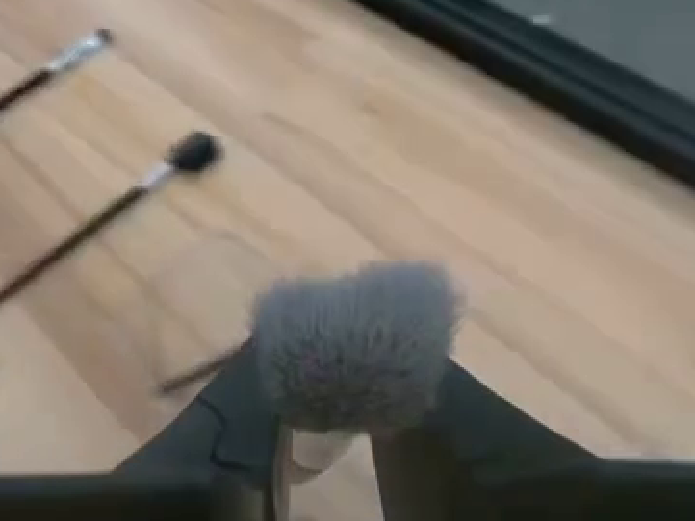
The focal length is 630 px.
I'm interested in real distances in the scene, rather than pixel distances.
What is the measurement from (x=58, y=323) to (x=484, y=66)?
0.275 metres

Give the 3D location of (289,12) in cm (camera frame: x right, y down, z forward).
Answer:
(-3.8, -16.0, 39.5)

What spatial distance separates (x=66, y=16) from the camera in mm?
388

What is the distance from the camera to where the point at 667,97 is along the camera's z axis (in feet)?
1.177

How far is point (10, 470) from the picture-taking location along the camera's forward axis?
0.250 meters

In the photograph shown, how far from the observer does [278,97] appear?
359 millimetres

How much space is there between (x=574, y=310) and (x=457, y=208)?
0.239ft

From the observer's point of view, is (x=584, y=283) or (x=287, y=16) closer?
(x=584, y=283)

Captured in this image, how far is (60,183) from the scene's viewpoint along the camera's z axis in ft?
1.057

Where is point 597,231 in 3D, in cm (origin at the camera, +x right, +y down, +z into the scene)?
(12.0, -1.4, 32.3)

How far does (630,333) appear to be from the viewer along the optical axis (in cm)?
29.6

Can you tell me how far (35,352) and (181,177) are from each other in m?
0.116

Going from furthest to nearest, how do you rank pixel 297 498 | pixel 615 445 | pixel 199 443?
pixel 615 445 → pixel 297 498 → pixel 199 443

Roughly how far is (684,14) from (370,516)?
1.762 m

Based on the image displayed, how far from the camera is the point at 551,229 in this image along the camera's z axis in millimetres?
321

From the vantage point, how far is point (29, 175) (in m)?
0.324

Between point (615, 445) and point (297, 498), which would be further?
point (615, 445)

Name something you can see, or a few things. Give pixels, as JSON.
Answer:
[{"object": "fluffy brush", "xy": [353, 339]}]
